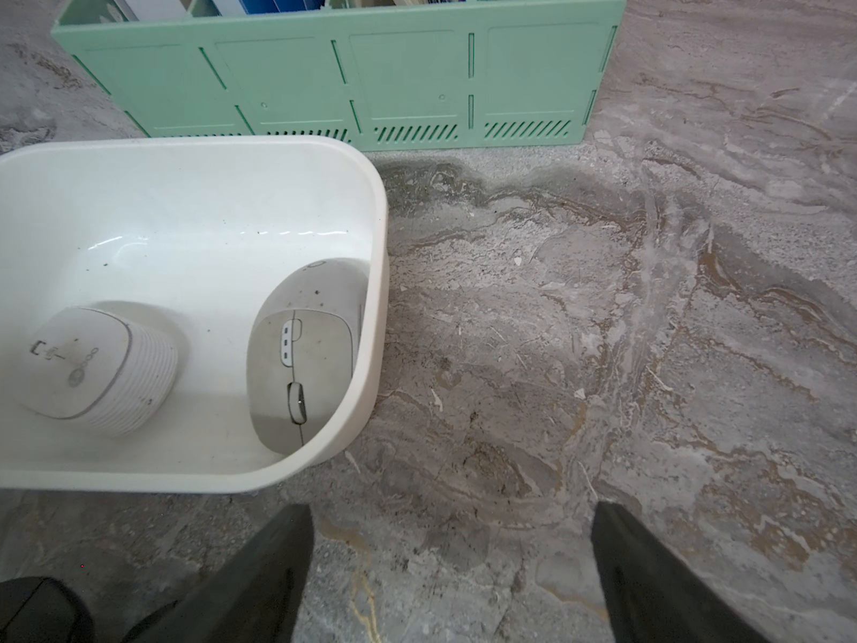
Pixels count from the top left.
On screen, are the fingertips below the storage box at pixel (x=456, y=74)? yes
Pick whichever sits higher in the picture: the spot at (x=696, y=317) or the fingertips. the spot at (x=696, y=317)
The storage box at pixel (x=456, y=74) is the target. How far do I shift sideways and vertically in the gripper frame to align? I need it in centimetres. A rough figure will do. 1 cm to the left; 11 cm up
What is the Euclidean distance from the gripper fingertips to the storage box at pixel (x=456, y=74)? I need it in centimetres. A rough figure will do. 23 cm
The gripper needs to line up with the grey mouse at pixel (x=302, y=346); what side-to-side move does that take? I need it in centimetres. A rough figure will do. 8 cm to the left
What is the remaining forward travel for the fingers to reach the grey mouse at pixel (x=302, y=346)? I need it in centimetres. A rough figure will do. 9 cm
